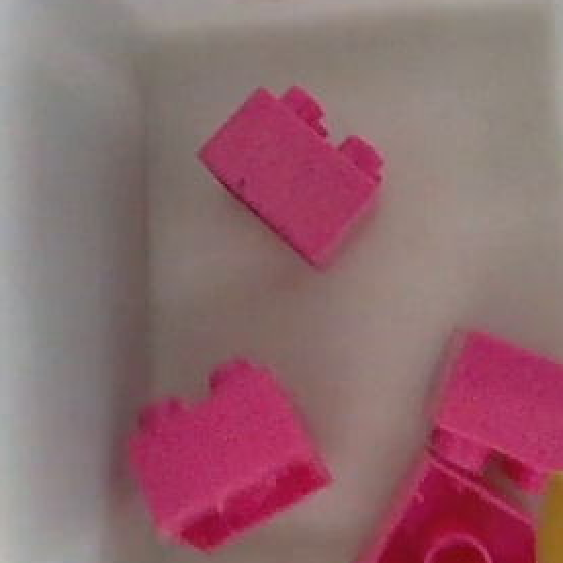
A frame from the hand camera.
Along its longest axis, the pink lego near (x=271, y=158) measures 3.3 centimetres.
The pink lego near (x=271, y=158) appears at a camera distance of 16.0 centimetres.
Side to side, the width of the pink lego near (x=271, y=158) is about 2.1 centimetres.
